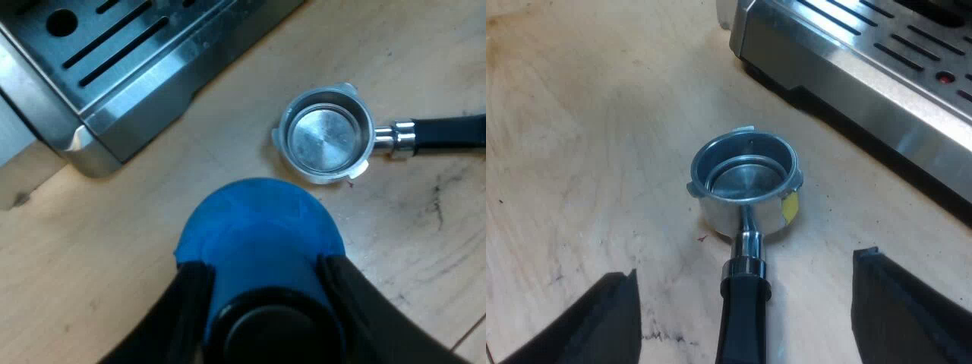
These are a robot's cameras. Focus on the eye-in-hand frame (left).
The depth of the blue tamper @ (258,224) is 12 cm.
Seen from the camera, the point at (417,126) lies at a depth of 30 cm.
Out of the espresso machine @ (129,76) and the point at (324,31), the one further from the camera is the point at (324,31).
